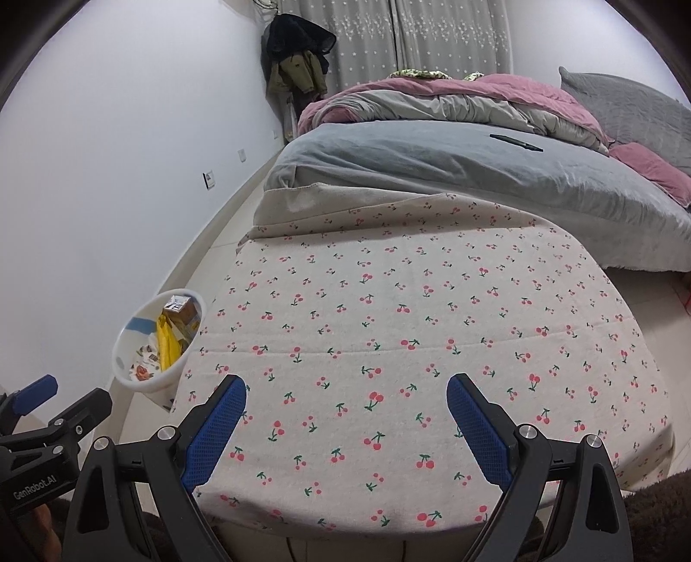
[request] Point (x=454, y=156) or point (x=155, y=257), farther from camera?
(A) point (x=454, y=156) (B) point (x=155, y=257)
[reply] (B) point (x=155, y=257)
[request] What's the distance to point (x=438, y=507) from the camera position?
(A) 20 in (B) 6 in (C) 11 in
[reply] (B) 6 in
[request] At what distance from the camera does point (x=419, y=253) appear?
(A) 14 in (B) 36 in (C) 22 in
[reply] (A) 14 in
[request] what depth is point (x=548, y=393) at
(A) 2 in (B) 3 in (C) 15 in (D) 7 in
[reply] (D) 7 in
